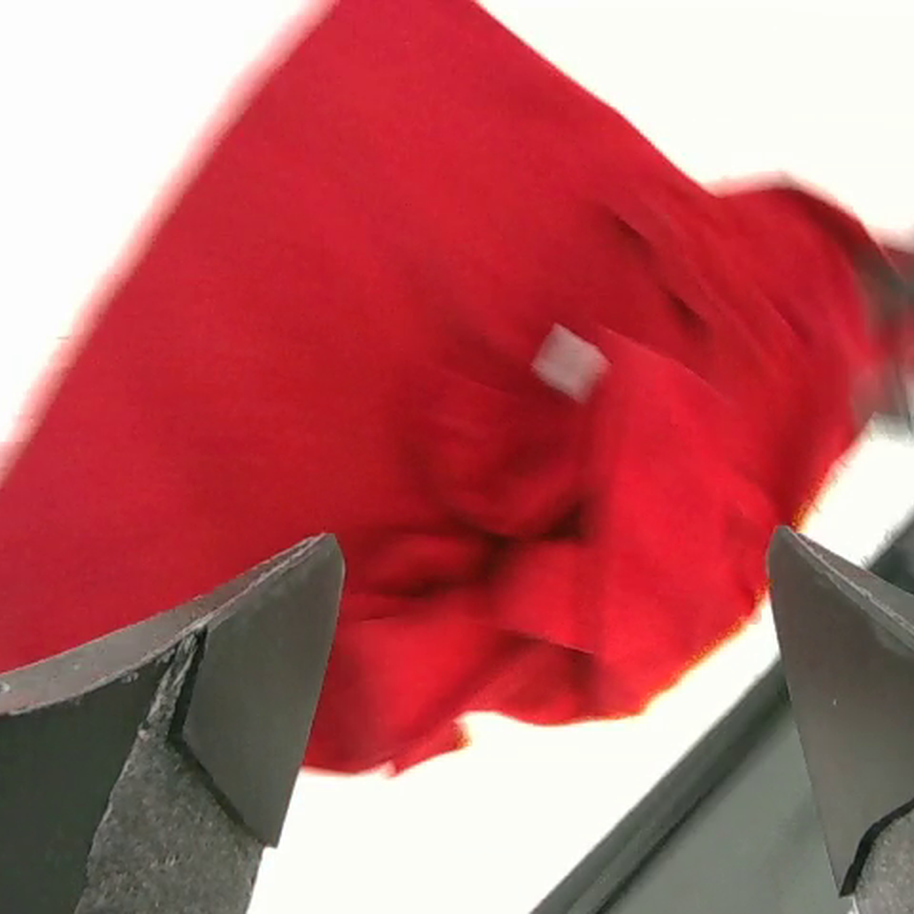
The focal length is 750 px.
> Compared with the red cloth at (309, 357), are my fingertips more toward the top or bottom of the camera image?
bottom
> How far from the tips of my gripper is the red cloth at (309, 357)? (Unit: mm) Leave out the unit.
207
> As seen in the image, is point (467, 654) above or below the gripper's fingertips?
below
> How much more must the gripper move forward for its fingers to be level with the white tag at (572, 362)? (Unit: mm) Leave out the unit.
191
